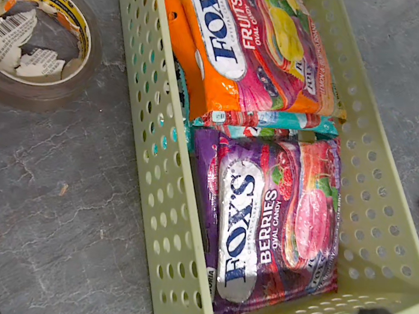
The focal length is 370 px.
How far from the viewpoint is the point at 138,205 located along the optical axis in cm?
27.6

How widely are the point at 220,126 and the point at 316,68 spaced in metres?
0.100

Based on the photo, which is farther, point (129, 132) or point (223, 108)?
point (129, 132)

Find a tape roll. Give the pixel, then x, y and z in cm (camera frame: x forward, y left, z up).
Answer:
(26, 36), at (23.8, 12.7, 7.9)

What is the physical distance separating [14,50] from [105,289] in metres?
0.165

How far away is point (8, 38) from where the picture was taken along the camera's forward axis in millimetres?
238

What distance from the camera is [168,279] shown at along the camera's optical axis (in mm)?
237

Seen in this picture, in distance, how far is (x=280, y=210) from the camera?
29.6cm

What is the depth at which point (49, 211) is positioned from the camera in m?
0.240

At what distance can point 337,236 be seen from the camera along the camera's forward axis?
338 mm

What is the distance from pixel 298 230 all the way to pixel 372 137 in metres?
0.108

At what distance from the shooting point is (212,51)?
243 millimetres

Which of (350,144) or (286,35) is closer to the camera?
(286,35)

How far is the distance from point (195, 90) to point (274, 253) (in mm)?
133

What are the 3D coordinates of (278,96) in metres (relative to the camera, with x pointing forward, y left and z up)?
(0.271, -0.049, 0.042)

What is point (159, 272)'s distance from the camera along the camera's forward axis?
9.88 inches

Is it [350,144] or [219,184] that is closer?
[219,184]

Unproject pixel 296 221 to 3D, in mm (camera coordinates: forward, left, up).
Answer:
(307, -68, -47)
